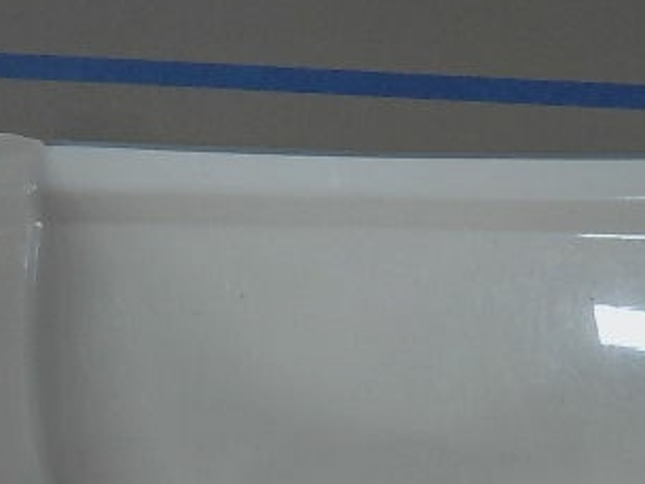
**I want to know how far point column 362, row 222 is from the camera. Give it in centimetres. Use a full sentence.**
Along the camera's viewing axis, point column 362, row 222 is 28.1 cm out.

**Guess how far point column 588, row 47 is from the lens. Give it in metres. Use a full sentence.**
The estimated depth of point column 588, row 47 from the camera is 0.322 m.

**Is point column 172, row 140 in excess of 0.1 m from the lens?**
Yes

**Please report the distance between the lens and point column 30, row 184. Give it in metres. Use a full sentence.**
Point column 30, row 184 is at a depth of 0.283 m.

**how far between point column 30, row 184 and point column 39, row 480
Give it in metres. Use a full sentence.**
The 3D distance between point column 30, row 184 and point column 39, row 480 comes to 0.085 m.

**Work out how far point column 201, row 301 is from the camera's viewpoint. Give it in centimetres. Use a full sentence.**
Point column 201, row 301 lies at roughly 27.2 cm from the camera.

